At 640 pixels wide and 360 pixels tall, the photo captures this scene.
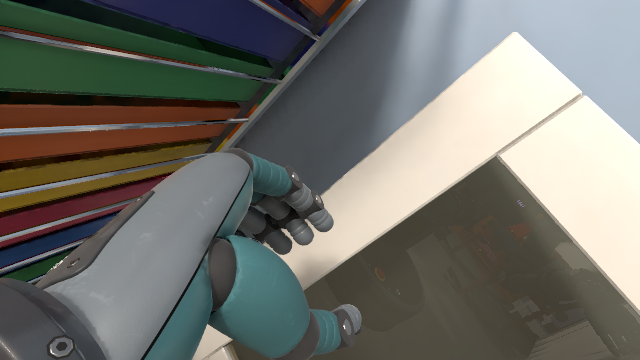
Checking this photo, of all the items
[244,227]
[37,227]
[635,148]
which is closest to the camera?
[244,227]

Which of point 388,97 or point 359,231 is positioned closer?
point 359,231

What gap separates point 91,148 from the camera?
0.309 meters

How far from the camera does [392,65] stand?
0.428m

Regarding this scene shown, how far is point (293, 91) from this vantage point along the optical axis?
48.4cm

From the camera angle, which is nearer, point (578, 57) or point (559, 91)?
point (559, 91)

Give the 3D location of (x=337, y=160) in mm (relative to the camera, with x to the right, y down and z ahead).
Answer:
(27, -30, 483)

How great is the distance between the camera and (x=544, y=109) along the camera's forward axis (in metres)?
0.253

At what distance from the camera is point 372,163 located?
324mm

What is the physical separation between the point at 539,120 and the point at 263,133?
0.378 metres

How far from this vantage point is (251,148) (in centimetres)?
53.0

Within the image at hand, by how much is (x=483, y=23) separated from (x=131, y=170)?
0.453m

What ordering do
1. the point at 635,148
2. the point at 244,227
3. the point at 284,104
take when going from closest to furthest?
the point at 244,227 < the point at 635,148 < the point at 284,104

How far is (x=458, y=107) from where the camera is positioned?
28.4 centimetres

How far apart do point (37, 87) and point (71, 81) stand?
0.021 metres

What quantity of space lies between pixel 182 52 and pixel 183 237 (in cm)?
25.4

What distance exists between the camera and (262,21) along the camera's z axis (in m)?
0.328

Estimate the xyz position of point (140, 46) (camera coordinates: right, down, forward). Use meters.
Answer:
(-0.142, -0.105, 0.248)

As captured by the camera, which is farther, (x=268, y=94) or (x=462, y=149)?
(x=268, y=94)

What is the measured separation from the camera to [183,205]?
3.77 inches

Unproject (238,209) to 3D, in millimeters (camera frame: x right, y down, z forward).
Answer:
(-29, 11, 113)

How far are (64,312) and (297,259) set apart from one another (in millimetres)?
318

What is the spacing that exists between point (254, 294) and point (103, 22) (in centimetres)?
36.8
